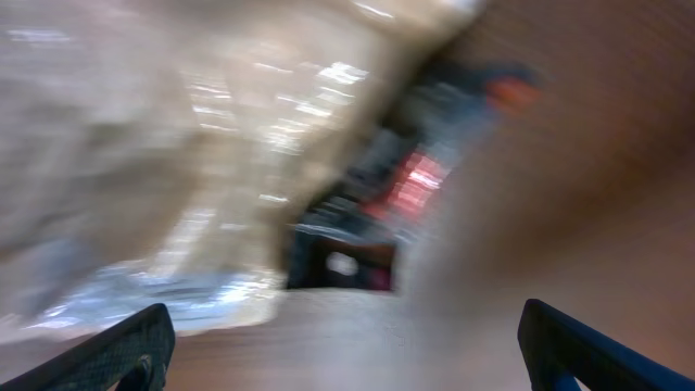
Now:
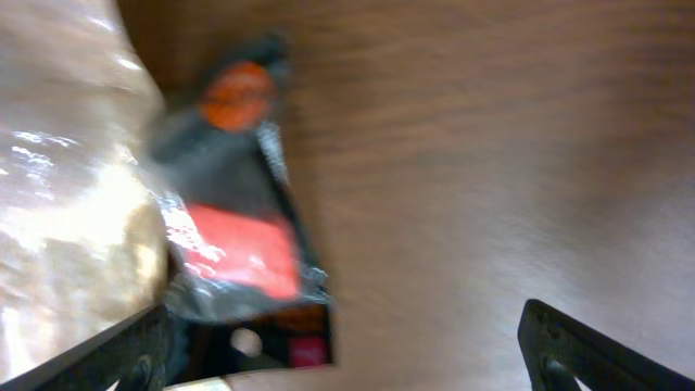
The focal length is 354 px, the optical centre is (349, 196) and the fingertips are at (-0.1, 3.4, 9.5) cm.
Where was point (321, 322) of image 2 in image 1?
[388, 260]
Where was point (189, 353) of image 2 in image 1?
[311, 264]
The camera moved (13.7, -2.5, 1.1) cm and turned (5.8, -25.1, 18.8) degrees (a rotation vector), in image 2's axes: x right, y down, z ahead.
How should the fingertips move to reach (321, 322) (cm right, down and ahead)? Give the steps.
Match in image 1: (388, 260)
Lens distortion: small
Corrected for the turn = (388, 260) rotated by (-5.8, 25.1, -18.8) degrees = (596, 264)
Disparity in x = 596 − 321 = 275 px
Pixels from centre = 596 − 349 = 247 px
Depth = (focal length × move right − pixels from centre × move ahead) ÷ disparity = (354 × 13.7 − 247 × 1.1) ÷ 275 = (4849.8 − 271.7) ÷ 275 = 4578.1 ÷ 275 = 16.6 cm
Right of the camera = (x − centre x) × depth ÷ focal length = (321 − 349) × 16.6 ÷ 354 = -1.3 cm
Down from the camera = (y − centre y) × depth ÷ focal length = (322 − 196) × 16.6 ÷ 354 = 5.9 cm
From the fingertips = (right, down, depth) − fingertips = (-1.3, 5.9, 16.6) − (-0.1, 3.4, 9.5) = (-1.2, 2.5, 7.1) cm
Is that point where the fingertips would close? no
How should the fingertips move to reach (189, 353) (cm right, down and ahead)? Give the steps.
Match in image 1: (311, 264)
Lens distortion: small
Corrected for the turn = (311, 264) rotated by (-5.8, 25.1, -18.8) degrees = (503, 290)
Disparity in x = 503 − 189 = 314 px
Pixels from centre = 503 − 349 = 154 px
Depth = (focal length × move right − pixels from centre × move ahead) ÷ disparity = (354 × 13.7 − 154 × 1.1) ÷ 314 = (4849.8 − 169.4) ÷ 314 = 4680.4 ÷ 314 = 14.9 cm
Right of the camera = (x − centre x) × depth ÷ focal length = (189 − 349) × 14.9 ÷ 354 = -6.7 cm
Down from the camera = (y − centre y) × depth ÷ focal length = (353 − 196) × 14.9 ÷ 354 = 6.6 cm
From the fingertips = (right, down, depth) − fingertips = (-6.7, 6.6, 14.9) − (-0.1, 3.4, 9.5) = (-6.6, 3.2, 5.4) cm
Is that point where the fingertips would close? no
